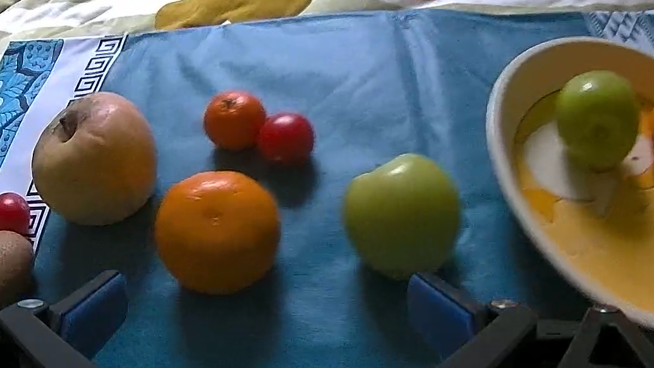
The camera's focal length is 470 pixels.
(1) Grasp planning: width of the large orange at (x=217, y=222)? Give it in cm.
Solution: Around 5.6 cm, I'd say.
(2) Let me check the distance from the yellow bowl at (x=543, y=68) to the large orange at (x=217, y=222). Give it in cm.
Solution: I get 21.6 cm.
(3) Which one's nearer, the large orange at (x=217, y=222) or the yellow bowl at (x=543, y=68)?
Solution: The large orange is nearer.
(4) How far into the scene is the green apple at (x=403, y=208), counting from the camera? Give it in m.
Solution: I'd estimate 0.187 m.
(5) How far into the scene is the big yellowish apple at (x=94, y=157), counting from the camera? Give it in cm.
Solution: It's 21.9 cm away.
